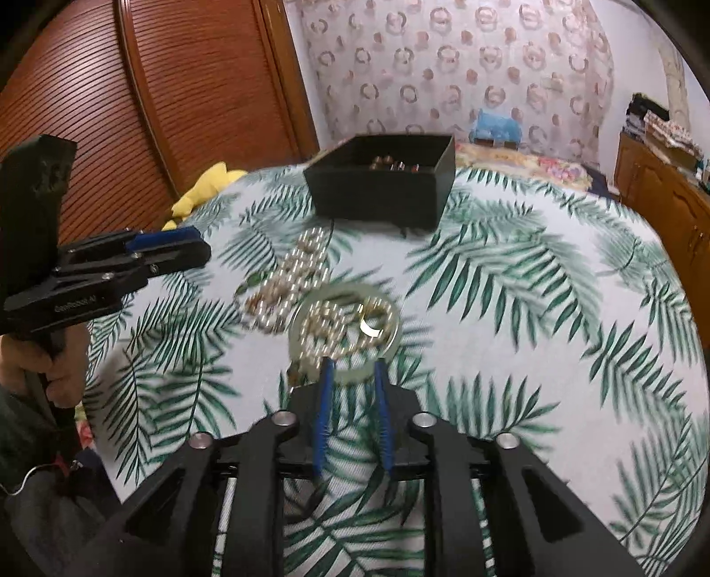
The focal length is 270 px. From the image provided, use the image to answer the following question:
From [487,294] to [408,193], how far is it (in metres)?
0.11

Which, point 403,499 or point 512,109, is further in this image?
point 512,109

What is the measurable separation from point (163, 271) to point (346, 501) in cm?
15.8

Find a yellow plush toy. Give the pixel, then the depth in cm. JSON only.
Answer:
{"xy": [203, 187], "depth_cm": 64.5}

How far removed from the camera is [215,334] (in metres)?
0.20

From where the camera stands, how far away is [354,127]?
2.00m

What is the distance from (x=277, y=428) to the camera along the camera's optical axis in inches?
2.94

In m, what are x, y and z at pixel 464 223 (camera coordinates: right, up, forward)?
(0.102, 0.070, 0.231)

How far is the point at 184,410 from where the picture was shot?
153mm

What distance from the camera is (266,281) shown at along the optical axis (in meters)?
0.23

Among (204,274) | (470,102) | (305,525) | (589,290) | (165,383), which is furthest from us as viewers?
(470,102)

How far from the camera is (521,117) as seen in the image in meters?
1.32

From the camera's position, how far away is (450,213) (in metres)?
0.25

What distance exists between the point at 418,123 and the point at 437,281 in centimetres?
210.1

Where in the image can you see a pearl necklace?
(293, 280)

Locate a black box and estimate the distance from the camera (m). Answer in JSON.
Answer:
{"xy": [376, 195], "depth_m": 0.231}

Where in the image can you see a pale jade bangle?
(392, 330)

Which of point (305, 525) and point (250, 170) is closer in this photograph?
point (305, 525)

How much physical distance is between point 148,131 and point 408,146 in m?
0.95

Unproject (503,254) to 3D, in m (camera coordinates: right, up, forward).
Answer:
(0.120, 0.036, 0.194)

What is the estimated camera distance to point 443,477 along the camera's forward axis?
0.06 metres
